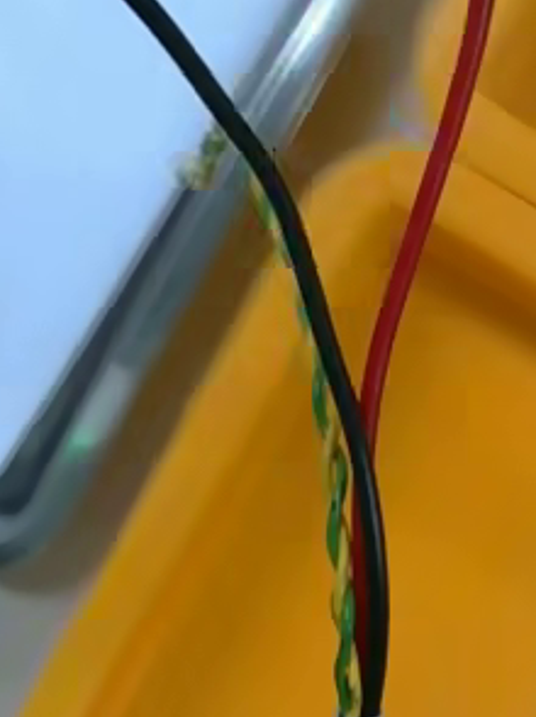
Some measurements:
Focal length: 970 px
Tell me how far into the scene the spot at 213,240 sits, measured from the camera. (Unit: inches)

Approximately 11.6 inches.

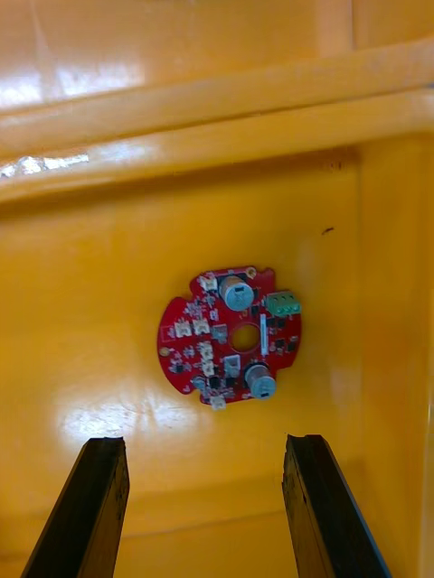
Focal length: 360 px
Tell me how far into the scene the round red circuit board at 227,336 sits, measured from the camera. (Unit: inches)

Approximately 8.5 inches.

